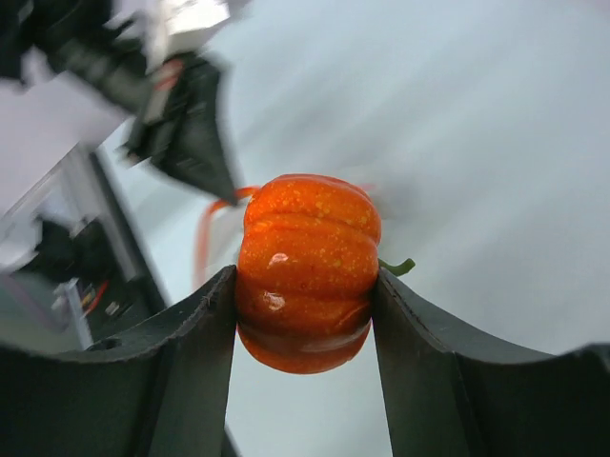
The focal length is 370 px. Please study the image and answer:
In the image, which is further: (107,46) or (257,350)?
(107,46)

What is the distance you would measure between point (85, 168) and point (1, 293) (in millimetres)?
303

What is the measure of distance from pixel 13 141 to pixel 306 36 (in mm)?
587

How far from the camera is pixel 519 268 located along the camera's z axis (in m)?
0.414

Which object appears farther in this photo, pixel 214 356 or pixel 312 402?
pixel 312 402

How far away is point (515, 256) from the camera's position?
420 mm

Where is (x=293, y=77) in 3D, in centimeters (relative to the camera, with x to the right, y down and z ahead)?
(-2.8, -26.0, 62.7)

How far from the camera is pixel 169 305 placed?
592 mm

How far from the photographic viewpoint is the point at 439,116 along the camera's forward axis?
1.660 feet

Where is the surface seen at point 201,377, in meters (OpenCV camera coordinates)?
(-0.027, 0.036, 0.092)

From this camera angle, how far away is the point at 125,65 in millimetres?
297

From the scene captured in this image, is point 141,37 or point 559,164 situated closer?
point 141,37

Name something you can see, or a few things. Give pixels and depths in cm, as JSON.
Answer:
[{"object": "orange toy pumpkin", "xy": [307, 271], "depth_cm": 12.2}]

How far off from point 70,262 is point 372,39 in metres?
0.594

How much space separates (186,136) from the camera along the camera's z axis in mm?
335

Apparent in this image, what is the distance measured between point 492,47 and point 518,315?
0.360m

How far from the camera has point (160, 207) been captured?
0.661 m

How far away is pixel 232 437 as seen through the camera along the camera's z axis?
1.596 feet
